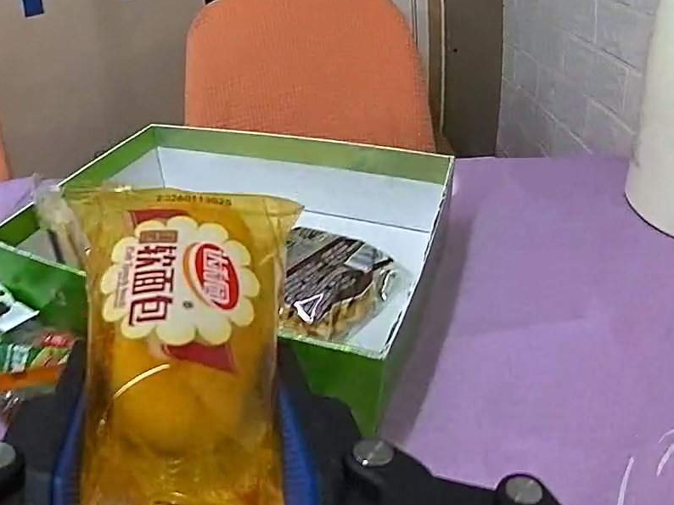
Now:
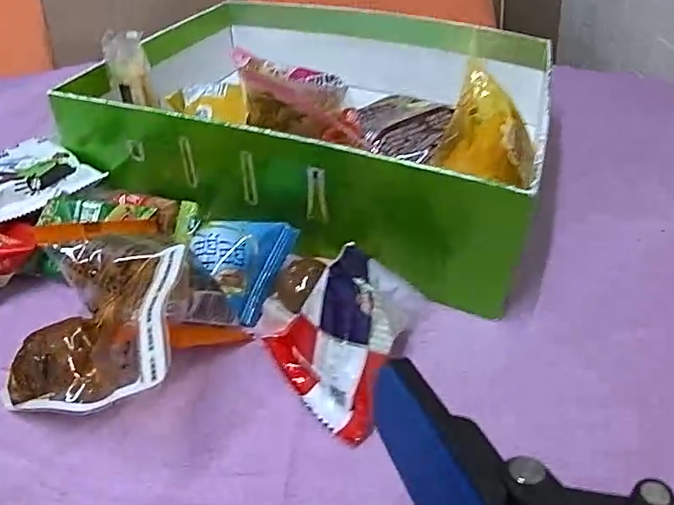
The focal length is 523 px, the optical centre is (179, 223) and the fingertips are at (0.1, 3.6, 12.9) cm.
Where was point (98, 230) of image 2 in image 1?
[23, 378]
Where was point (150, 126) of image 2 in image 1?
[67, 280]
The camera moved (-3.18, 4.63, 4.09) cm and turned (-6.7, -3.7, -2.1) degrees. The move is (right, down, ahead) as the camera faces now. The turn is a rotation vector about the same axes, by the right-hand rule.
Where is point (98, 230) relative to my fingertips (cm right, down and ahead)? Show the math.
In image 1: (23, 378)
Lens distortion: too large to triangulate
Depth ≈ 23.9 cm
Right of the camera = (x - centre x) × depth / focal length = (98 - 179) × 23.9 / 523 = -3.7 cm
Down from the camera = (y - centre y) × depth / focal length = (230 - 223) × 23.9 / 523 = 0.3 cm
From the fingertips = (right, down, depth) - fingertips = (-3.7, 0.3, 23.9) - (0.1, 3.6, 12.9) = (-3.8, -3.3, 11.0) cm
Between the fingers? no
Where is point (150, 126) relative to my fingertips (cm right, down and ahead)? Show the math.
In image 1: (67, 280)
Lens distortion: small
Corrected for the turn = (67, 280) rotated by (6.7, 3.7, 2.1) degrees = (102, 215)
Shift in y = 215 - 126 = 89 px
Pixels from centre = 215 - 223 = -8 px
Depth = (focal length × move down - pixels from centre × move ahead) / shift = (523 × 4.63 - (-8) × 4.09) / 89 = (2421.49 - (-32.72)) / 89 = 2454.21 / 89 = 27.6 cm
Right of the camera = (x - centre x) × depth / focal length = (150 - 179) × 27.6 / 523 = -1.5 cm
Down from the camera = (y - centre y) × depth / focal length = (126 - 223) × 27.6 / 523 = -5.1 cm
From the fingertips = (right, down, depth) - fingertips = (-1.5, -5.1, 27.6) - (0.1, 3.6, 12.9) = (-1.6, -8.7, 14.7) cm
Between the fingers? no
